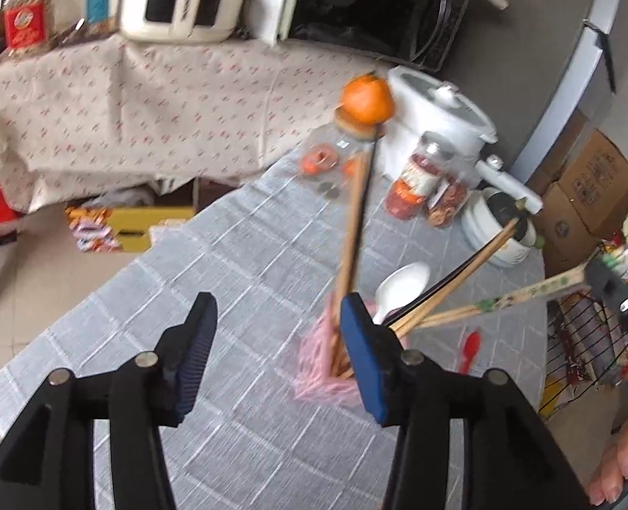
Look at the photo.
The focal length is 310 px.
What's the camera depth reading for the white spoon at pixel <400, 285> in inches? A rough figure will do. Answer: 10
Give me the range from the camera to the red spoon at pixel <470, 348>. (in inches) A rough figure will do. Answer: 15
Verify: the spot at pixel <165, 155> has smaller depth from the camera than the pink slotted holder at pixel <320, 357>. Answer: no
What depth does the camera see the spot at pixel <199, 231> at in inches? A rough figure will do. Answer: 14
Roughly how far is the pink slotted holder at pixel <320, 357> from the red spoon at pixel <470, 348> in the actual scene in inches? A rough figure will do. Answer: 11
